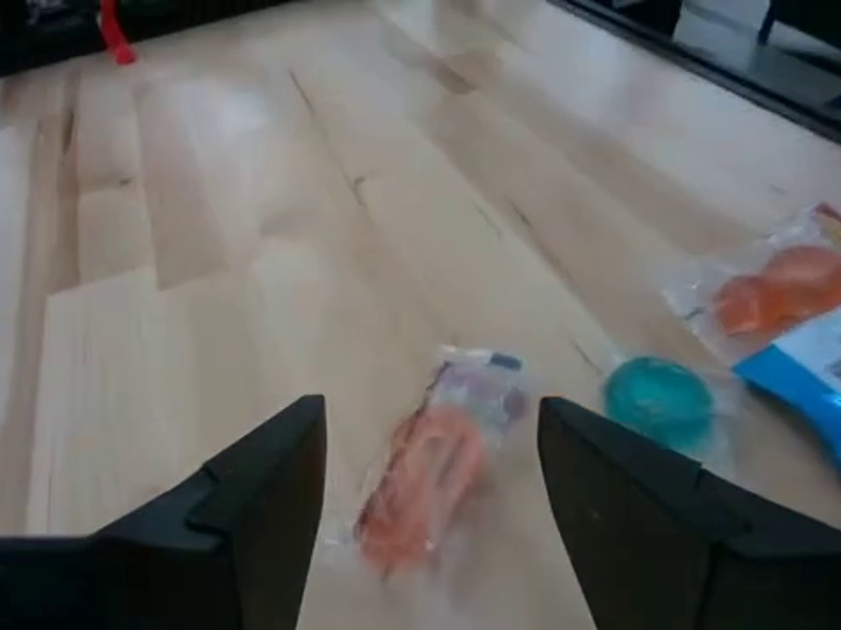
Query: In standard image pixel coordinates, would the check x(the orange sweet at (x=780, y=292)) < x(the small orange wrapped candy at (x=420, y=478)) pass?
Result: no
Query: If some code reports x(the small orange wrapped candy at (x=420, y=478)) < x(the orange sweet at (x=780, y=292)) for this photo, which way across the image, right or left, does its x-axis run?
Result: right
